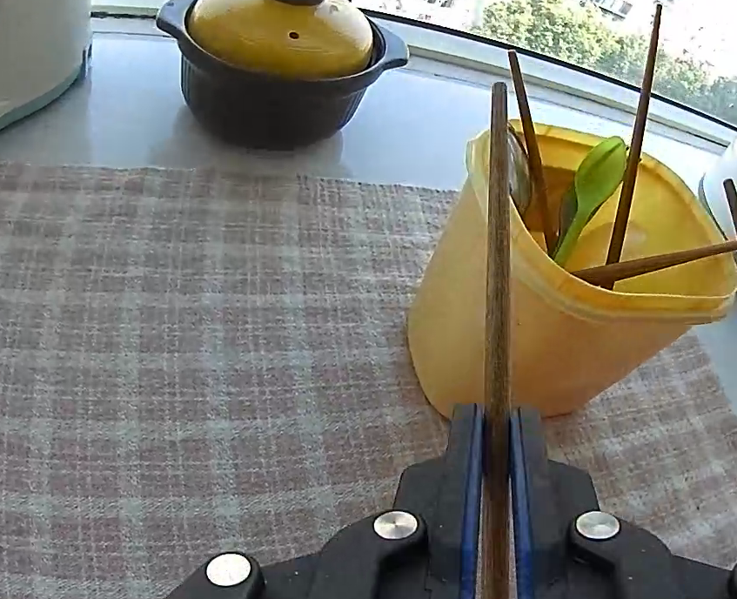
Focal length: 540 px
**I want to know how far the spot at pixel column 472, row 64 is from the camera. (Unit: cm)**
Somewhere near 57.1 cm.

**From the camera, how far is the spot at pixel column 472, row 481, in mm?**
Estimated at 90 mm.

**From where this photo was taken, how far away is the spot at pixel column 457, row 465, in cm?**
Approximately 9.4 cm.

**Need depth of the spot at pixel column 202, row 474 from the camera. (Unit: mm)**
Around 245 mm.

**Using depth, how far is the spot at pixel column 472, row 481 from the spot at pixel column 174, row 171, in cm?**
I'd say 32.9 cm.

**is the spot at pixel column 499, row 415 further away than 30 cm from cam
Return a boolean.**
False

